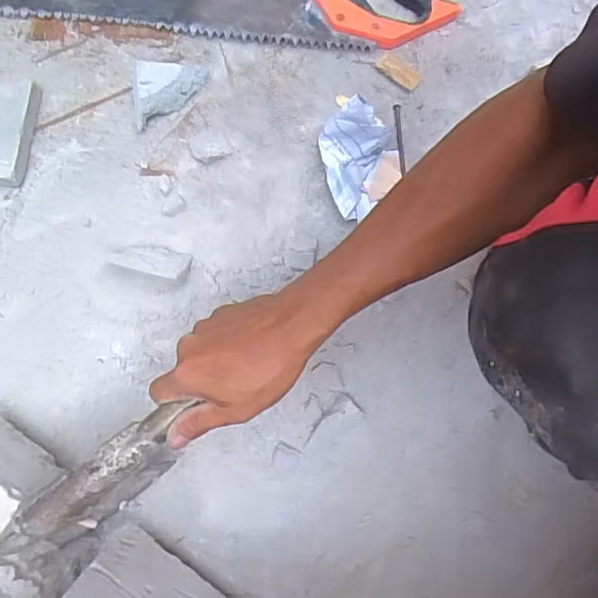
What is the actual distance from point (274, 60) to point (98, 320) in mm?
354

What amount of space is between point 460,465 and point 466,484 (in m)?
0.02

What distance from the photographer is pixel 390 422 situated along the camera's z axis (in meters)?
0.58

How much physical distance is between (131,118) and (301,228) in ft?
0.75

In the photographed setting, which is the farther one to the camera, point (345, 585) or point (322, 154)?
point (322, 154)

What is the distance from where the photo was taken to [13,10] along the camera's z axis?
63.8 cm

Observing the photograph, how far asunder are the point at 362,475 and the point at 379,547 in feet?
0.22

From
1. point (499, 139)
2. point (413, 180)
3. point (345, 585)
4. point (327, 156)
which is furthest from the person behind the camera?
point (327, 156)

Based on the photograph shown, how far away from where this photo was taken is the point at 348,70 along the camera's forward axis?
2.109ft

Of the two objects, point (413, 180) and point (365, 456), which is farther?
point (365, 456)

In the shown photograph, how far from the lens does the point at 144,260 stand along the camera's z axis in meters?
0.56

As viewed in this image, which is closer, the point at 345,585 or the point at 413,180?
the point at 413,180

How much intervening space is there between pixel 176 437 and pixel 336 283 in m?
0.17

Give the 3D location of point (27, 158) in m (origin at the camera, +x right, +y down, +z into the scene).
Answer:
(-0.289, -0.150, 0.588)

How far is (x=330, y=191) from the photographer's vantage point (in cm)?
62.2

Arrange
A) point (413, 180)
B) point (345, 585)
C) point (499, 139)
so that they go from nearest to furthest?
point (499, 139) < point (413, 180) < point (345, 585)

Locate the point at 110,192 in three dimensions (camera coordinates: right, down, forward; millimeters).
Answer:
(-205, -116, 606)

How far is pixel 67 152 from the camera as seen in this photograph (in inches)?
24.18

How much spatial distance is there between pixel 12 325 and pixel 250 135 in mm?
322

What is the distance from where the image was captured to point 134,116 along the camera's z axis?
610mm

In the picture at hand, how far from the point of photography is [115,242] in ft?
1.96

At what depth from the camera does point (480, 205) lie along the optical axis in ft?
1.20

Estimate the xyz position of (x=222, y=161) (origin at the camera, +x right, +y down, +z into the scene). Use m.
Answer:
(-0.084, -0.152, 0.614)
